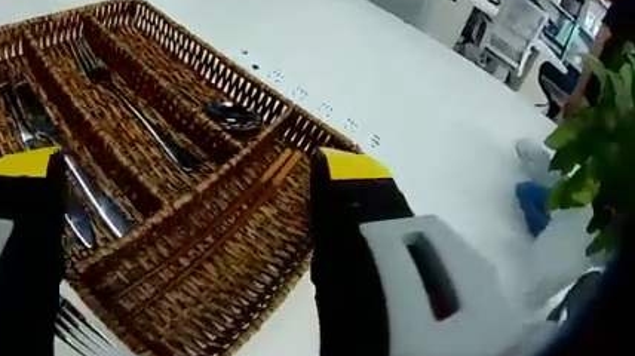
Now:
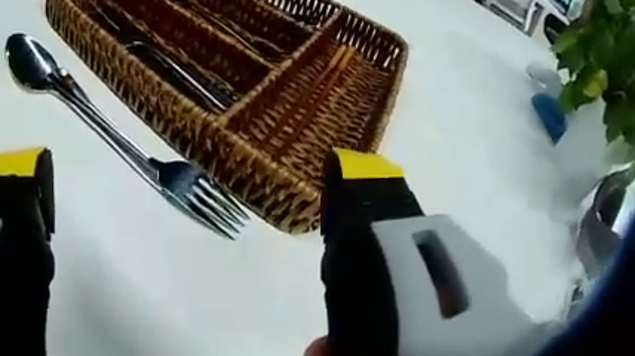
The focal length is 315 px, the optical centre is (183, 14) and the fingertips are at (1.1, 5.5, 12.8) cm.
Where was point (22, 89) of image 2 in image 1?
out of view
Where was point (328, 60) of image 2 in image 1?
[263, 169]
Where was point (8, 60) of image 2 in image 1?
out of view
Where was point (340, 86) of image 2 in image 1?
[269, 206]
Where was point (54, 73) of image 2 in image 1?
out of view
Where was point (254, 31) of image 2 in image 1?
[179, 127]
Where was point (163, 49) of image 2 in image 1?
[66, 145]
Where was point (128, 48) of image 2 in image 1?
[28, 140]
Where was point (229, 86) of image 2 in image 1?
[127, 201]
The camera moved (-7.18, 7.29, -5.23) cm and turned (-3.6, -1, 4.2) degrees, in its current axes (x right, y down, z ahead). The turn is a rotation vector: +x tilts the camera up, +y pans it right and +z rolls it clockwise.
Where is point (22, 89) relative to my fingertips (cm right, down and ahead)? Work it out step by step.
Match in image 1: out of view, so can't triangulate
Estimated depth ≈ 24.6 cm
Right of the camera ≈ -14.2 cm
Down from the camera ≈ 6.7 cm
From the fingertips = (right, down, depth) - fingertips = (-14.2, 6.7, 24.6) - (1.1, 5.5, 12.8) = (-15.3, 1.2, 11.8) cm
Between the fingers? no
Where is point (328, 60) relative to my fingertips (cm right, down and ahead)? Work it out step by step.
Match in image 1: (263, 169)
Lens distortion: too large to triangulate
Estimated depth ≈ 32.6 cm
Right of the camera ≈ 16.4 cm
Down from the camera ≈ 5.2 cm
From the fingertips = (right, down, depth) - fingertips = (16.4, 5.2, 32.6) - (1.1, 5.5, 12.8) = (15.3, -0.3, 19.8) cm
Between the fingers? no
